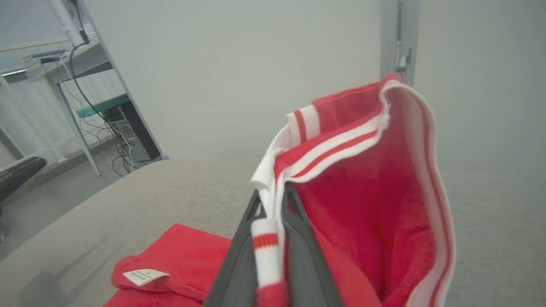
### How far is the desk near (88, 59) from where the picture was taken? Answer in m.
roughly 0.938 m

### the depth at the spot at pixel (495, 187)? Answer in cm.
roughly 26.0 cm

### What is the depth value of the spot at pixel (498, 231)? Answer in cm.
roughly 20.2 cm

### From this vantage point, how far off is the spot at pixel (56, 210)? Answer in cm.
roughly 129.5 cm

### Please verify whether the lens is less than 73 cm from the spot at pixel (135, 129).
no

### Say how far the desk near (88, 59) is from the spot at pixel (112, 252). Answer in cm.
roughly 109.1 cm

